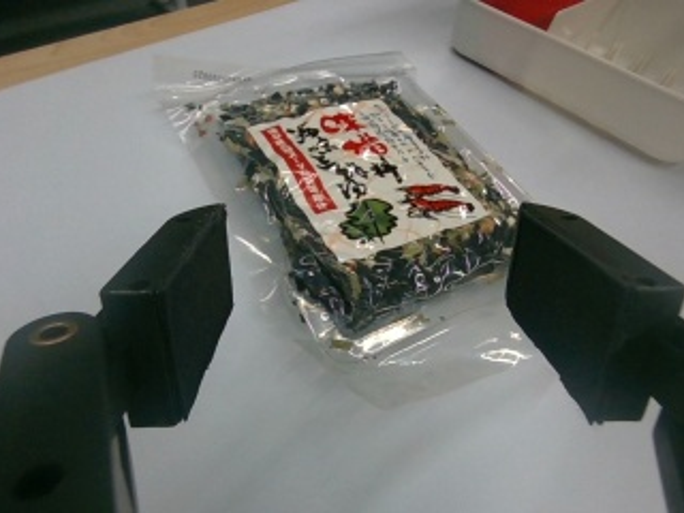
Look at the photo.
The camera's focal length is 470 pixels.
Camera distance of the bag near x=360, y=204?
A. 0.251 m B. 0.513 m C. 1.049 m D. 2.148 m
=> A
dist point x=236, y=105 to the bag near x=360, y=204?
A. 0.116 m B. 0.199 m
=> A
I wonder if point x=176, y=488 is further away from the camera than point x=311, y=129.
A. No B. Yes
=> A
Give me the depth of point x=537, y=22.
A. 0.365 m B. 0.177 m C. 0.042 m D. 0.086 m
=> A
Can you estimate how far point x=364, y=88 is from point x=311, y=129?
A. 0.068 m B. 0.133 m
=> A
